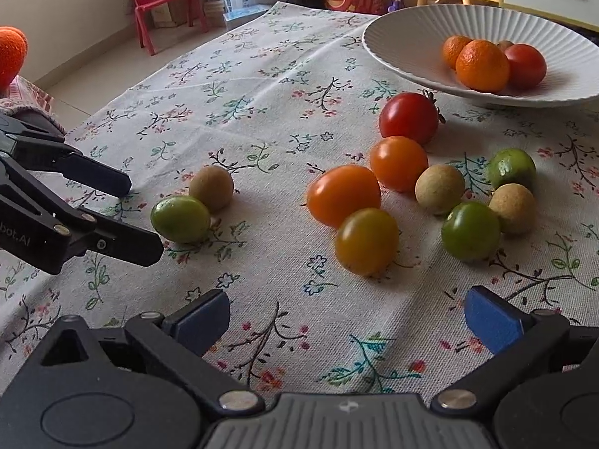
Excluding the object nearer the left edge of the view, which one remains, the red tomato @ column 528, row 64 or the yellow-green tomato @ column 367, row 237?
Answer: the red tomato
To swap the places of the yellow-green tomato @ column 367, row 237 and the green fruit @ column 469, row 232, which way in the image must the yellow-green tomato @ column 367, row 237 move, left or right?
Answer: right
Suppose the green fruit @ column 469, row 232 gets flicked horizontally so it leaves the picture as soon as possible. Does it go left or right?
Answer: right
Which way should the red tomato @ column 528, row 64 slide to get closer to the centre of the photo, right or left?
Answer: left
